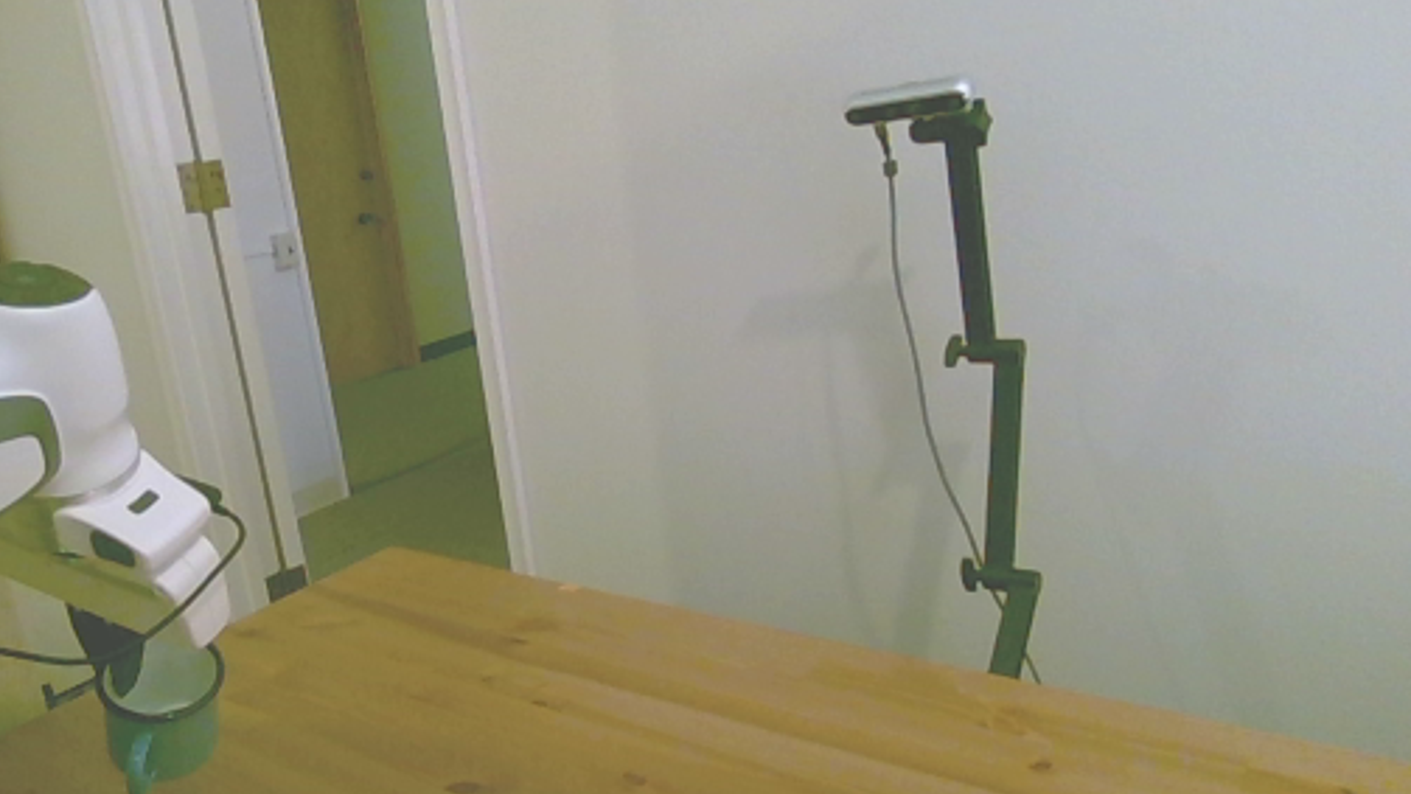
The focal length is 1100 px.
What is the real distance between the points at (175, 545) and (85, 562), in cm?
8.7
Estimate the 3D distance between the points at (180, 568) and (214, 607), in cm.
4.4
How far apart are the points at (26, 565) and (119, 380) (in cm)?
18.4
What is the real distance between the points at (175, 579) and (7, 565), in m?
0.162
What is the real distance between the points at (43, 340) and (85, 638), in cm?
27.3
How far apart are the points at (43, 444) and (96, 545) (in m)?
0.092
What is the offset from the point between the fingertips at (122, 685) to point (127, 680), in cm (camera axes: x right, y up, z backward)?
0.9, 0.7, 1.2
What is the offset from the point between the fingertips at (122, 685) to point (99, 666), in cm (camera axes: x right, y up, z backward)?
-0.7, 2.0, 2.3
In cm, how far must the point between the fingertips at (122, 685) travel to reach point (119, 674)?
3.3
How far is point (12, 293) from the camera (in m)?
0.616
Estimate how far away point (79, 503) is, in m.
0.684
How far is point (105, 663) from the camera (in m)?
0.804
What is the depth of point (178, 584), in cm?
70.3
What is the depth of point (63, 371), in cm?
63.5
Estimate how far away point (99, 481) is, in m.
0.685
